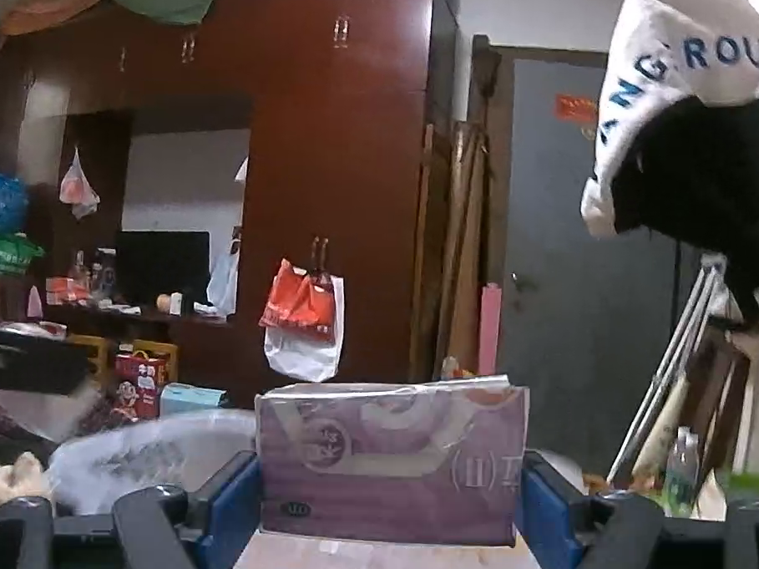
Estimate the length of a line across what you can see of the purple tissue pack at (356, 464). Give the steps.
Actual size: about 5.4 cm
Opposite edges: (260, 467), (521, 461)
Size in pixels = sqrt((521 - 260)^2 + (467 - 461)^2) = 261 px
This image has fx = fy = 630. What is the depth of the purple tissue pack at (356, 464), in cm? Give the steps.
Distance from the camera = focal length * actual size / size in pixels = 630 * 5.4 / 261 = 13.0 cm
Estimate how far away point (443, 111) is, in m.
2.614
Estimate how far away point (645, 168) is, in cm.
114.3
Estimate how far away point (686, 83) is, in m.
1.118
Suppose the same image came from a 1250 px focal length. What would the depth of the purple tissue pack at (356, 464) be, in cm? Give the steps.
Distance from the camera = focal length * actual size / size in pixels = 1250 * 5.4 / 261 = 25.9 cm
